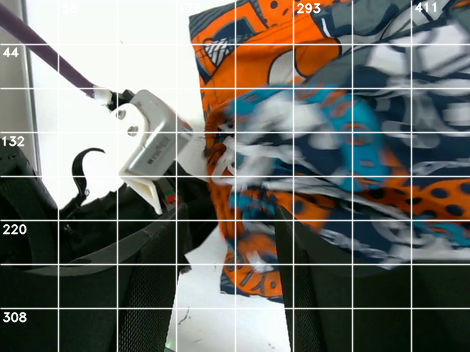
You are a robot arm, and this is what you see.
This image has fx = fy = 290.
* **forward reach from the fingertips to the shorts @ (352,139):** 7.3 cm.
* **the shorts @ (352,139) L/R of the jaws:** Right.
